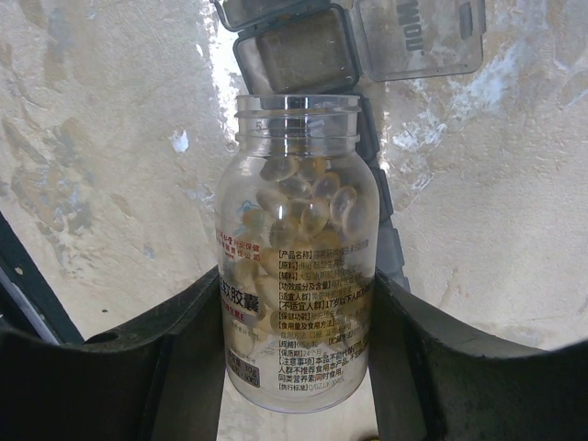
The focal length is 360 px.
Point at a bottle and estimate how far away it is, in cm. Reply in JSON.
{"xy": [297, 209], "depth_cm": 9.4}
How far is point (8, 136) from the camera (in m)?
0.163
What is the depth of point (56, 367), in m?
0.043
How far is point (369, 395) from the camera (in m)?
0.259
